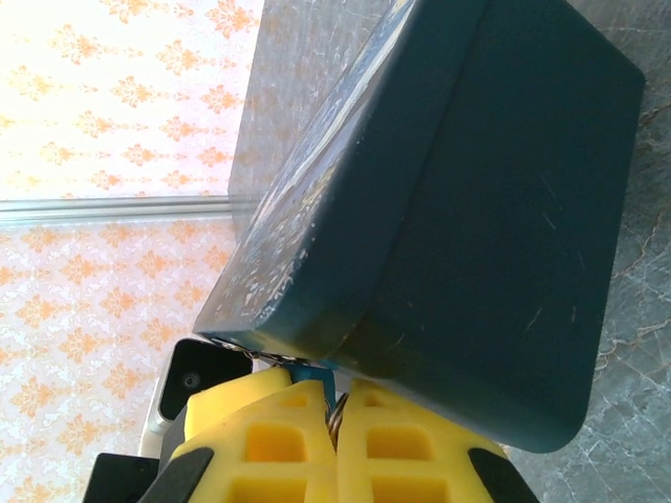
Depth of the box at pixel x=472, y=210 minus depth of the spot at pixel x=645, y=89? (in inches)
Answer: -1.7
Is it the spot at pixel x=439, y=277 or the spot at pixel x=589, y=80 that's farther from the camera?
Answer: spot at pixel x=589, y=80
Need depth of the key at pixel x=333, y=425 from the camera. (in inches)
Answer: 2.8
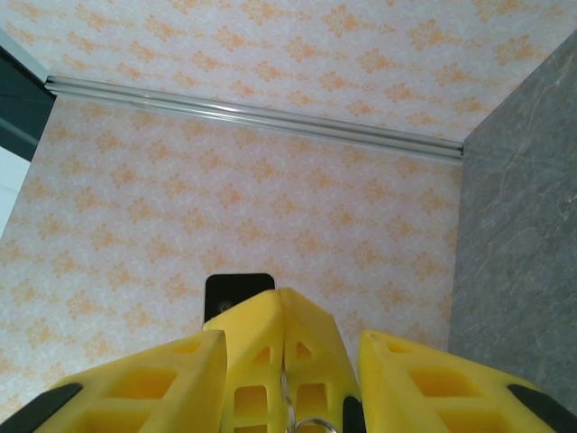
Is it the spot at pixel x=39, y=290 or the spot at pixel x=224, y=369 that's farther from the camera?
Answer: spot at pixel x=39, y=290
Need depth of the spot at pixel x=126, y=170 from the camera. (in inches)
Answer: 30.8
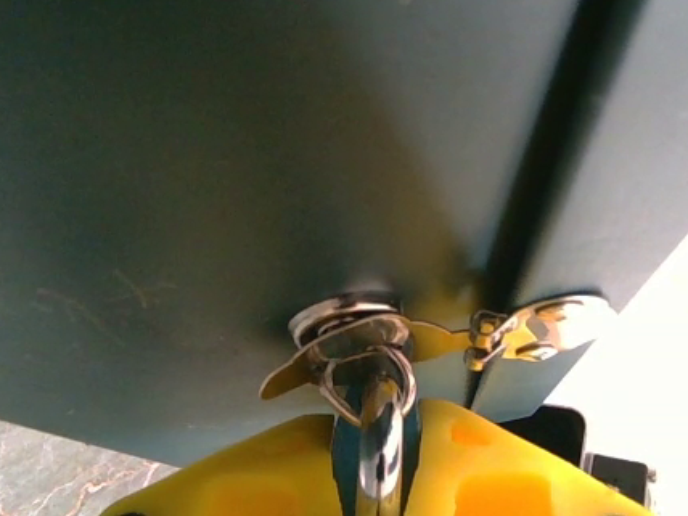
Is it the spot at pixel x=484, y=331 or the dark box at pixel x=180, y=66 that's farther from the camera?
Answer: spot at pixel x=484, y=331
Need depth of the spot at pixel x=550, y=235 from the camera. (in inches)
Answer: 3.1
